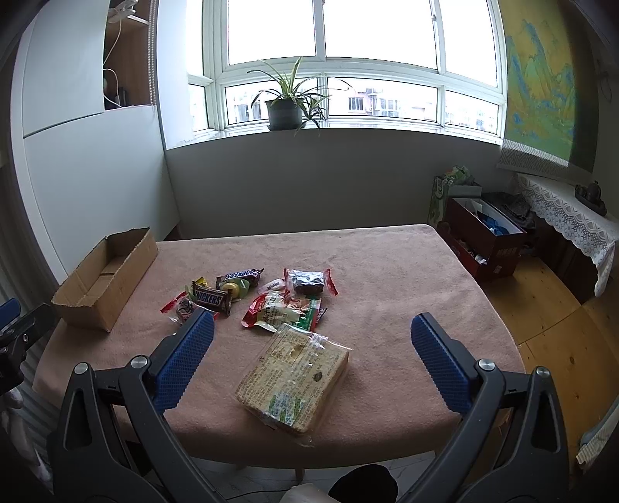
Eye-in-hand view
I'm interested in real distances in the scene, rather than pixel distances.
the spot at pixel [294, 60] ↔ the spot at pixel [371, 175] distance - 1.02 m
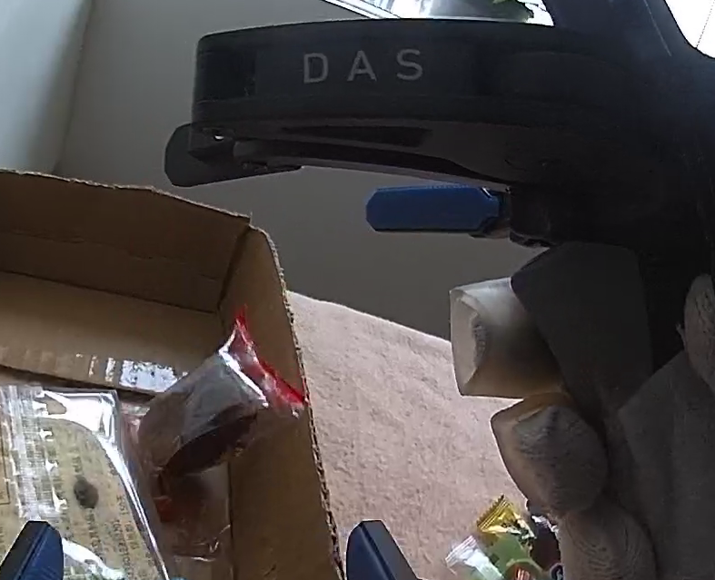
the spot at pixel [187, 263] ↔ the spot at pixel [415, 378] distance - 0.16 m
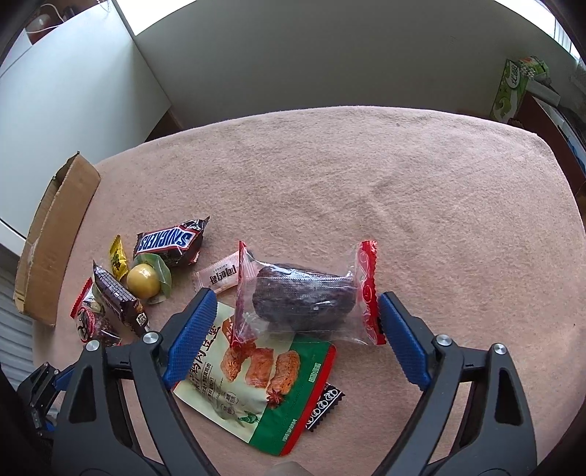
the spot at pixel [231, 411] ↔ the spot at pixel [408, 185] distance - 0.18 m
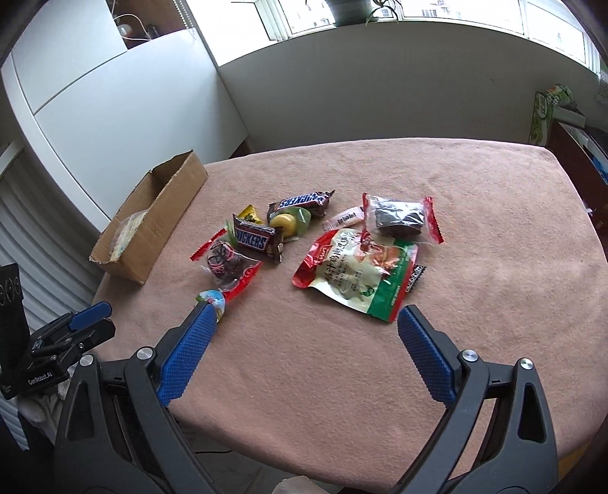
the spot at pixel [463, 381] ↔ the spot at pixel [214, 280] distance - 0.25 m
